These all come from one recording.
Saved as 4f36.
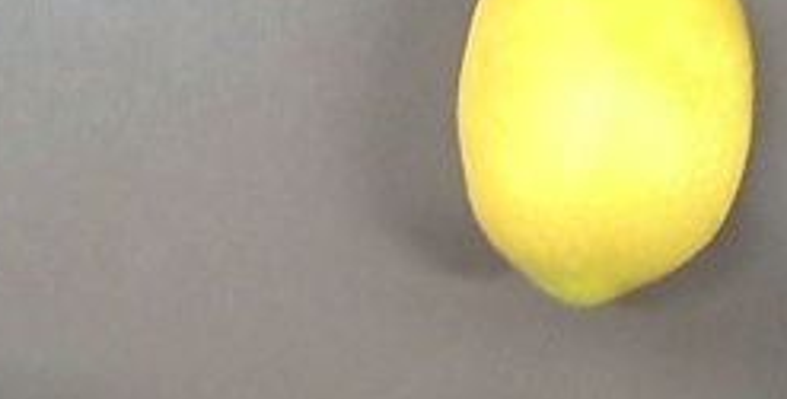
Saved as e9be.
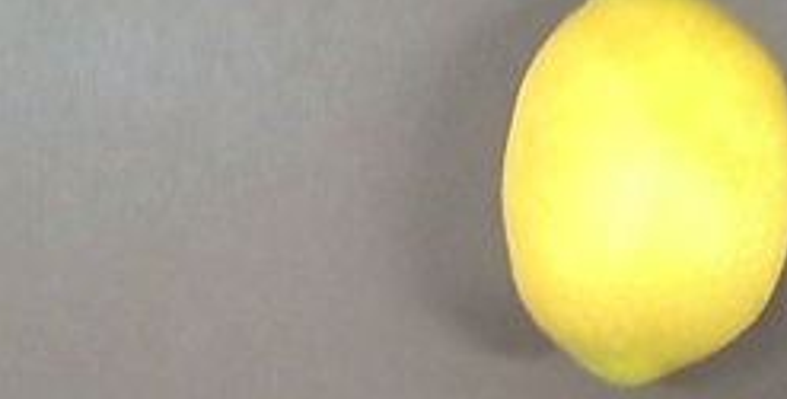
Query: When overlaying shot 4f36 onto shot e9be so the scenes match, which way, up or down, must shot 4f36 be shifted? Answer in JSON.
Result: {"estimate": "down"}
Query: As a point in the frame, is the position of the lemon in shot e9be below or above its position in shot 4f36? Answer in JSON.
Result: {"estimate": "below"}
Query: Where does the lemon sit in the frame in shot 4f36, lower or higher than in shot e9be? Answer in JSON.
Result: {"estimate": "higher"}
